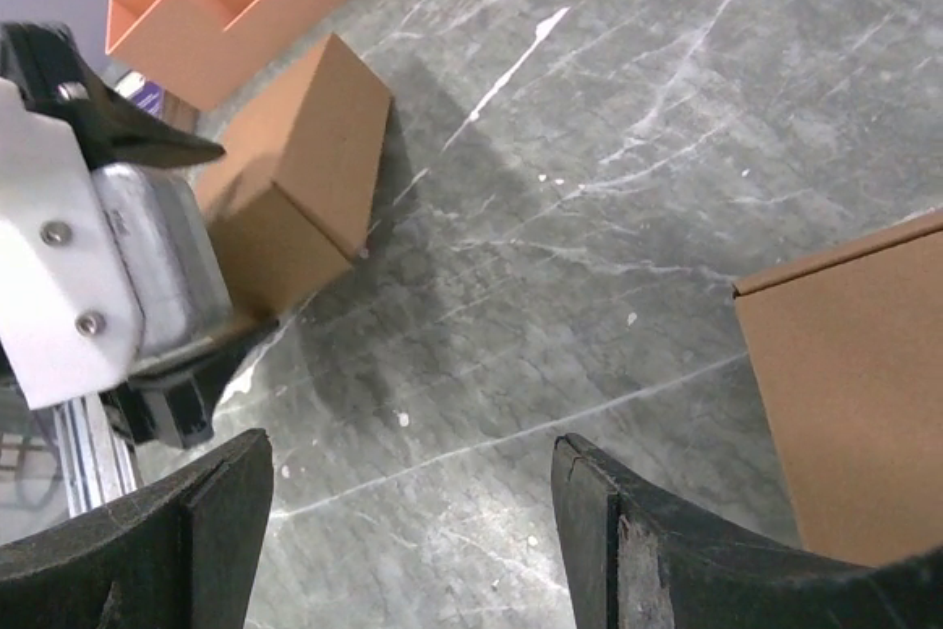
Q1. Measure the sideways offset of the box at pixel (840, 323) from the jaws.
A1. 0.117 meters to the right, approximately.

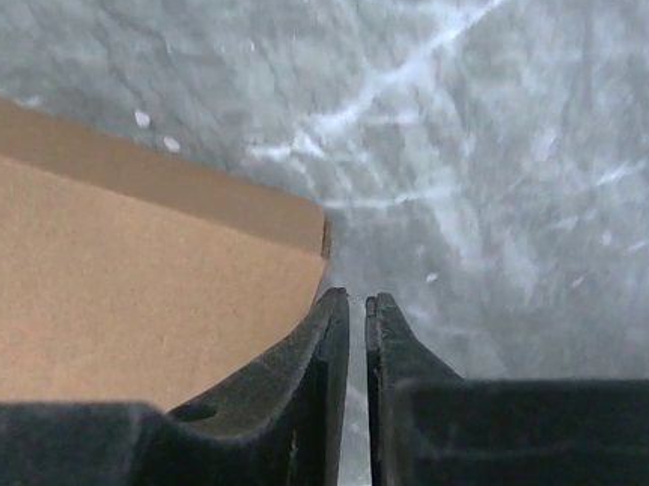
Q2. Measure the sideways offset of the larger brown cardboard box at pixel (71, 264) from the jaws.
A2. 0.061 meters to the left, approximately.

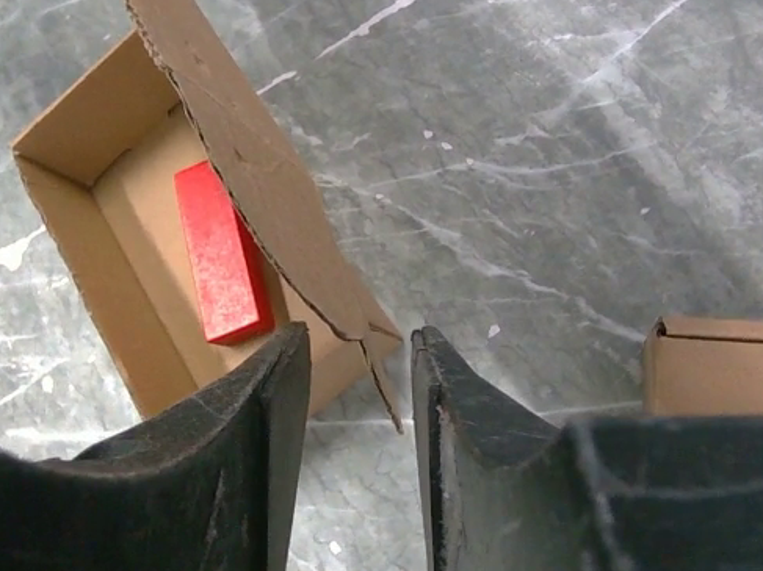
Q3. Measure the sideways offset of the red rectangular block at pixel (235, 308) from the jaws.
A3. 0.062 meters to the left, approximately.

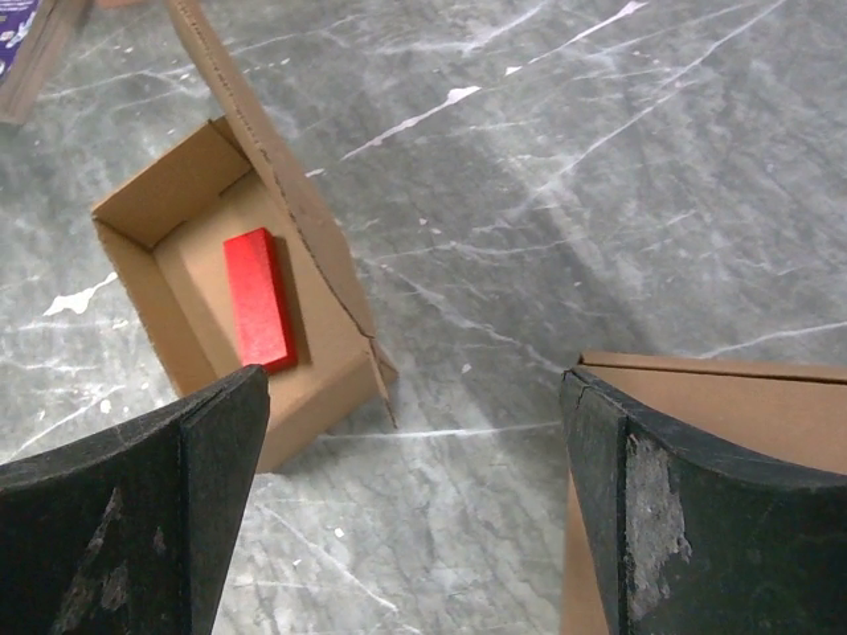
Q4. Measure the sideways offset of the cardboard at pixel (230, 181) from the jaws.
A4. 0.131 meters to the left, approximately.

